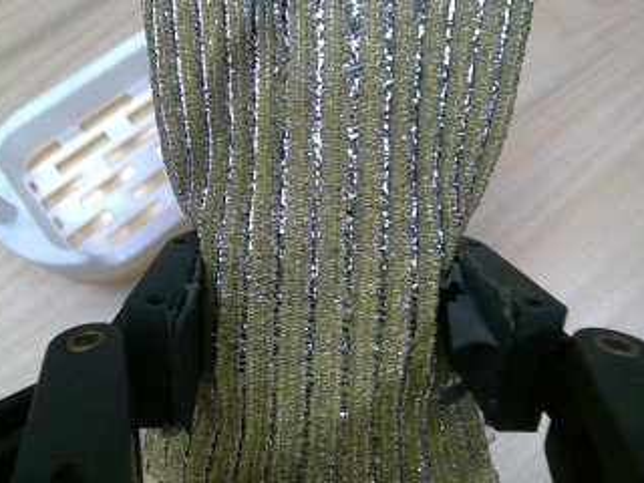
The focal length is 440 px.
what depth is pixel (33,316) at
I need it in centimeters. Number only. 14.8
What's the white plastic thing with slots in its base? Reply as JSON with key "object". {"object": "slotted dish, like a soap or sponge holder"}
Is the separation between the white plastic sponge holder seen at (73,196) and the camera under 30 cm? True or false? true
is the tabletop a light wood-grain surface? Yes, it's a light wood-grain surface.
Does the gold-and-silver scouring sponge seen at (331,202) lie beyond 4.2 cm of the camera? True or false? true
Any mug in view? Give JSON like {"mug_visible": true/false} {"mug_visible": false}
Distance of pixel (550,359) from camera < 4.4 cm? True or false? false
